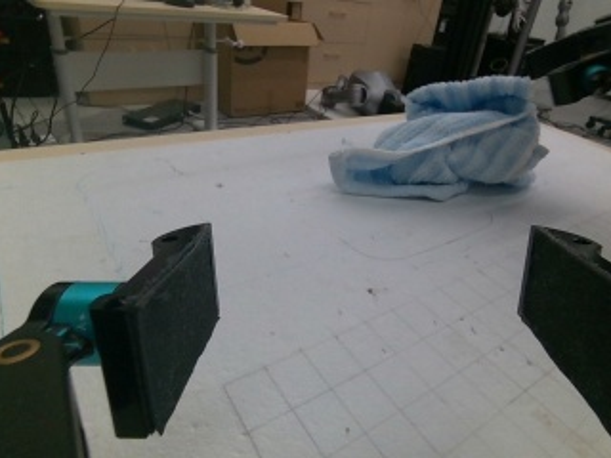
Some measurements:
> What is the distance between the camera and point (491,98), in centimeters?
Close to 34.6 cm.
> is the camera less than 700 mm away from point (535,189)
Yep
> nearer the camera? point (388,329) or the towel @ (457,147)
Point (388,329) is closer to the camera.
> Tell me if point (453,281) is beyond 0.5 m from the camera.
Nope
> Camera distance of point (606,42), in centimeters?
About 27.0 cm from the camera.
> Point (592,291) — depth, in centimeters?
It's about 7.3 cm away.
